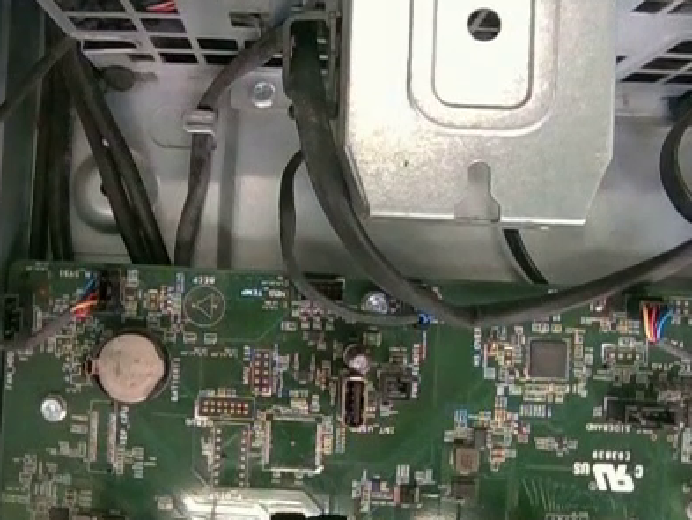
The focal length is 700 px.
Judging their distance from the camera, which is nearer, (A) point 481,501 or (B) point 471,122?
(B) point 471,122

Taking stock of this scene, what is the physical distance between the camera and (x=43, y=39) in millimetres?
206

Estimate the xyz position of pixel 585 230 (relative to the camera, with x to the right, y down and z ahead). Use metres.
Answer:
(0.075, -0.009, 0.230)

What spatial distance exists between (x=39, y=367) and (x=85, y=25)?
0.327 ft

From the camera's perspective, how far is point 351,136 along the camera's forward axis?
128mm

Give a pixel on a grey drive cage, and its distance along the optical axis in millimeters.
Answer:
(467, 37), 130 millimeters

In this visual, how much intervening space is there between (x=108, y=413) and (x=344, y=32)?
13.3 centimetres

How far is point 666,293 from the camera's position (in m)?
0.217

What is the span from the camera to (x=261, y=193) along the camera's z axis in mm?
223

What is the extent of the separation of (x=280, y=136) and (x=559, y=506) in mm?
140

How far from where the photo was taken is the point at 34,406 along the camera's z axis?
20.0 cm

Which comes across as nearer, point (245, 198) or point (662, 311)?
point (662, 311)

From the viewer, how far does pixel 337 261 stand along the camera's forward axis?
0.219m

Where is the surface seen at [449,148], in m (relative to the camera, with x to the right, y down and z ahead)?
(0.018, -0.020, 0.129)

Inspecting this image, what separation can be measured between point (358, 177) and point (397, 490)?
116mm

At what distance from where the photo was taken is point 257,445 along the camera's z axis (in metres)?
0.205

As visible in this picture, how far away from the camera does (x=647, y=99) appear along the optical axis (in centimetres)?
23.5

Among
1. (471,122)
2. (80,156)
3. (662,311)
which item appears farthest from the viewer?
(80,156)
